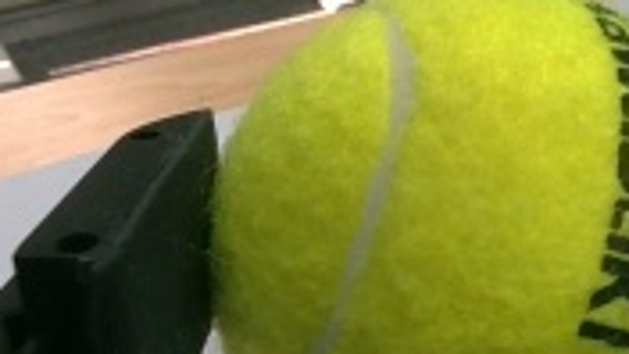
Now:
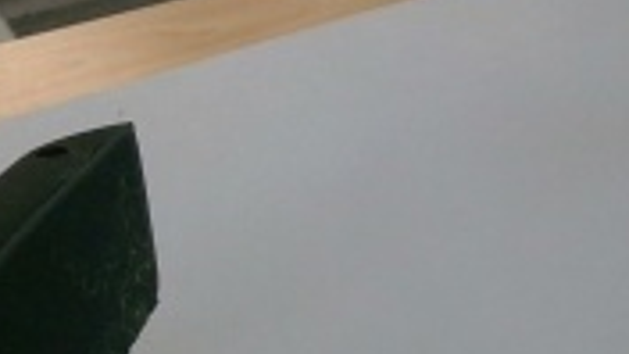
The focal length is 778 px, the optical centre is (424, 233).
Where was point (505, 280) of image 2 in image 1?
out of view
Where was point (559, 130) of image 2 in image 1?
hidden
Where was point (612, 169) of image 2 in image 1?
hidden
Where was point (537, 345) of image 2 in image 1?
out of view
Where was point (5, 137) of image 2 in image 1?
out of view
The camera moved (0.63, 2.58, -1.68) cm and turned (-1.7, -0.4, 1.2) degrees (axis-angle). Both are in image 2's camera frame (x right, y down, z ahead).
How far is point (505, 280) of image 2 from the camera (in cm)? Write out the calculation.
Match in image 1: out of view, so can't triangulate
Estimated depth ≈ 35.5 cm
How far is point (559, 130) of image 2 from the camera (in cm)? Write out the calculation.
Match in image 1: hidden, so can't triangulate
Estimated depth ≈ 44.3 cm
